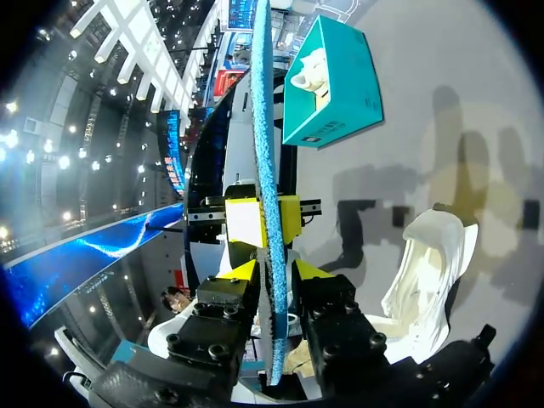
What is the distance between the camera and point (338, 291)? Use cm.
7

Compare point (160, 130) with point (236, 181): which one is closer to the camera?
point (236, 181)

Report the depth value at point (296, 138). Use cm.
56

